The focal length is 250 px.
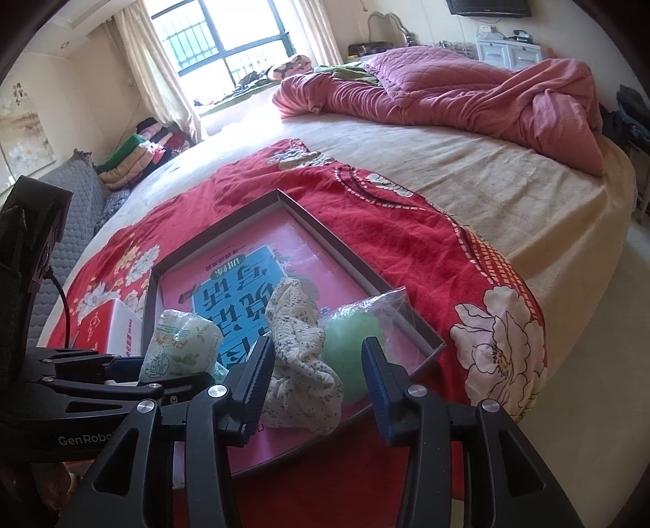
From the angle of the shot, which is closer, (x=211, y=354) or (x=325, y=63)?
(x=211, y=354)

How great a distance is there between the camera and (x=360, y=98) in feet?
1.943

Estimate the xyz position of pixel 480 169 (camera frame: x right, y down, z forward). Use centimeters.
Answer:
(23.5, -15.9, 28.9)

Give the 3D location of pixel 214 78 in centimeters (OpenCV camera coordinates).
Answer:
(-140.4, -266.0, 231.8)

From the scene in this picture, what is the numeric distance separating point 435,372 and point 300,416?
9.4cm

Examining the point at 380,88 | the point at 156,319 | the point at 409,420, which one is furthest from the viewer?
the point at 380,88

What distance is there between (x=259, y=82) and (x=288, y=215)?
299.2 centimetres

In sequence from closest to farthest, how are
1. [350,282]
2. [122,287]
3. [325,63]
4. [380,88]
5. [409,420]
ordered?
[409,420] < [350,282] < [122,287] < [380,88] < [325,63]

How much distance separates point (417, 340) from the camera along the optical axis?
14.7cm

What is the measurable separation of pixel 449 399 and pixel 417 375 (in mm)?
34

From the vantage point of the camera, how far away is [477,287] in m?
0.170

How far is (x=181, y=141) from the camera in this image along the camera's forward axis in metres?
1.887

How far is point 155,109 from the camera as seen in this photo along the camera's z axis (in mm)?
1697

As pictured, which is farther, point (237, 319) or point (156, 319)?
point (156, 319)

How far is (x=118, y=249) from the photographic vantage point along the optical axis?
504 millimetres

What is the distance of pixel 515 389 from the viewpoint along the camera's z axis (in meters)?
0.134

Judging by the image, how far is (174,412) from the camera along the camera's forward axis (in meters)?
0.067

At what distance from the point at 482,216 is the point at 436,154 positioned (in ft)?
0.593

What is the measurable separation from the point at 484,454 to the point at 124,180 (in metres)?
2.162

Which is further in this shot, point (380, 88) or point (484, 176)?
point (380, 88)

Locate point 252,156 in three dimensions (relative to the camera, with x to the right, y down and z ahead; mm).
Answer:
(-184, -328, 606)

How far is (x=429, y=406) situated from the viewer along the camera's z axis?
2.61 inches

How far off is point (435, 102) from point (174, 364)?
2.026 ft
